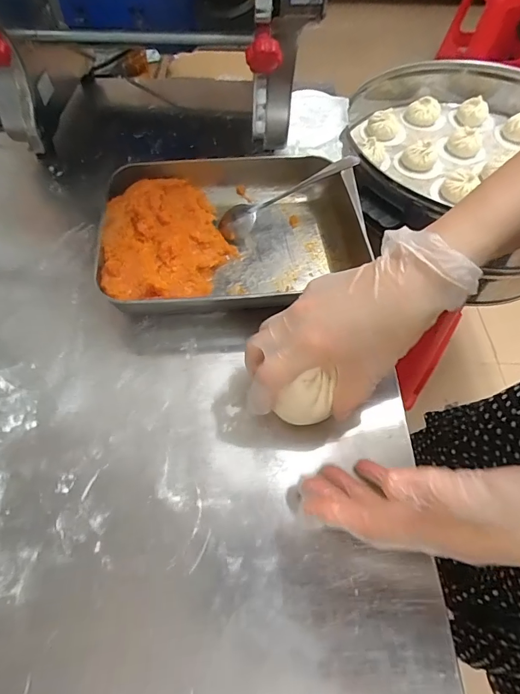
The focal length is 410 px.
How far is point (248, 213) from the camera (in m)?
0.446
